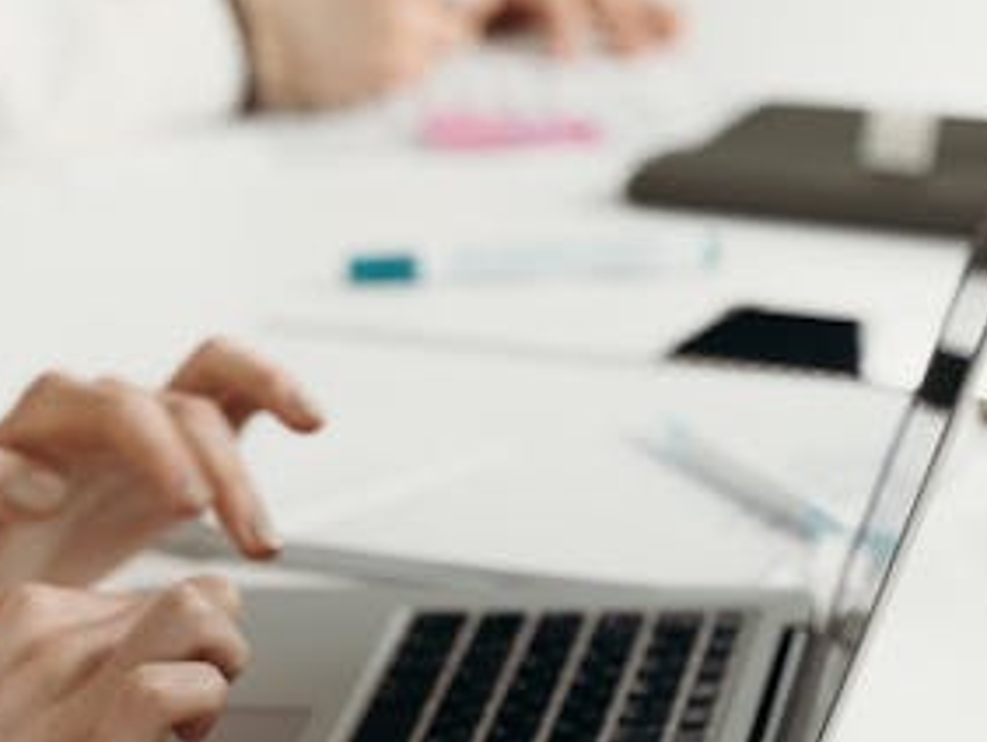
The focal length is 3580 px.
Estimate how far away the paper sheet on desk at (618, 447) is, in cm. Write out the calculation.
Edges: (260, 439), (870, 496)
True size across the line of sight ≈ 24.5 cm
Size in pixels = √((870 - 260)² + (496 - 439)²) = 613 px
Depth = focal length × true size / size in pixels = 3580 × 24.5 / 613 = 143.1 cm
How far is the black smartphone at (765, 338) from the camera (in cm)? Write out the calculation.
Edges: (670, 348), (862, 366)
True size across the line of sight ≈ 8.4 cm
Size in pixels = √((862 - 670)² + (366 - 348)²) = 193 px
Depth = focal length × true size / size in pixels = 3580 × 8.4 / 193 = 155.8 cm
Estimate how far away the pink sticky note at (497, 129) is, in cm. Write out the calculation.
Edges: (415, 131), (601, 131)
True size across the line of sight ≈ 10.0 cm
Size in pixels = 601 - 415 = 186 px
Depth = focal length × true size / size in pixels = 3580 × 10.0 / 186 = 192.5 cm
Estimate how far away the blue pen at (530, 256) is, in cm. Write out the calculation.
Edges: (342, 279), (721, 249)
True size across the line of sight ≈ 17.9 cm
Size in pixels = √((721 - 342)² + (279 - 249)²) = 380 px
Depth = focal length × true size / size in pixels = 3580 × 17.9 / 380 = 168.6 cm
